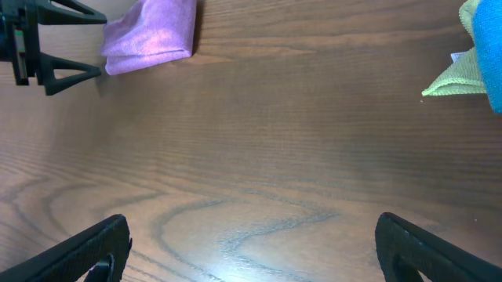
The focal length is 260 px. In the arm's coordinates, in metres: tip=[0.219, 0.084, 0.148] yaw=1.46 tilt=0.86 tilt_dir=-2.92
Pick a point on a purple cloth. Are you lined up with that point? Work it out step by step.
Purple cloth: at (149, 37)
Going straight down, the gripper lands at: (310, 236)
Offset right in the picture: about -0.195 m
Offset up in the picture: about 0.257 m
Picture right, in the arm's axes = (cos(yaw), sin(yaw)) = (cos(1.46), sin(1.46)) = (0.111, 0.994)
Picture up, in the arm's axes = (-sin(yaw), cos(yaw)) = (-0.994, 0.111)
Move = offset right * picture right + offset up * picture up = -0.195 * (0.111, 0.994) + 0.257 * (-0.994, 0.111) = (-0.277, -0.165) m
Goal = tip + move = (0.219, 0.084) + (-0.277, -0.165) = (-0.058, -0.081) m
Length of the move = sqrt((-0.277)^2 + (-0.165)^2) = 0.322 m
Lined up (within 0.02 m)? 0.322 >= 0.02, so no
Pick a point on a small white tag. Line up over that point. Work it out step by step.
Small white tag: at (456, 56)
Going straight down, the gripper lands at: (310, 236)
Offset right in the picture: about 0.149 m
Offset up in the picture: about 0.159 m
Picture right, in the arm's axes = (cos(yaw), sin(yaw)) = (cos(1.46), sin(1.46)) = (0.111, 0.994)
Picture up, in the arm's axes = (-sin(yaw), cos(yaw)) = (-0.994, 0.111)
Move = offset right * picture right + offset up * picture up = 0.149 * (0.111, 0.994) + 0.159 * (-0.994, 0.111) = (-0.142, 0.166) m
Goal = tip + move = (0.219, 0.084) + (-0.142, 0.166) = (0.077, 0.250) m
Length of the move = sqrt((-0.142)^2 + 0.166^2) = 0.218 m
Already lined up (within 0.02 m)? 0.218 >= 0.02, so no
